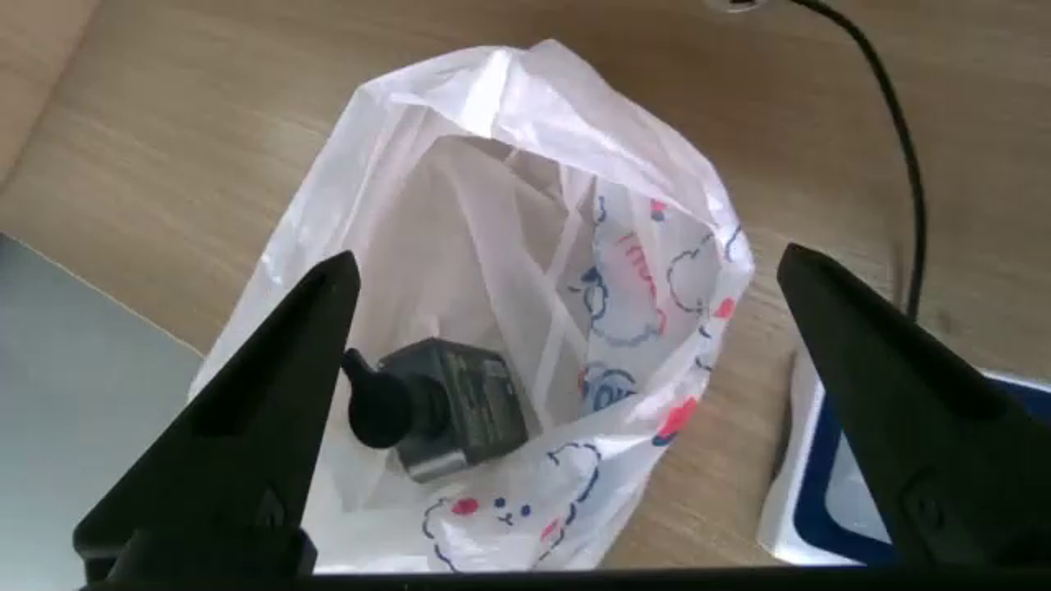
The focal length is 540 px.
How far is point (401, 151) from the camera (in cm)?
32.4
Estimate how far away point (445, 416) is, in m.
0.241
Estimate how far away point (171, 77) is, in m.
0.495
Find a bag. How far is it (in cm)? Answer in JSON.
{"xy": [527, 210], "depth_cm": 34.6}
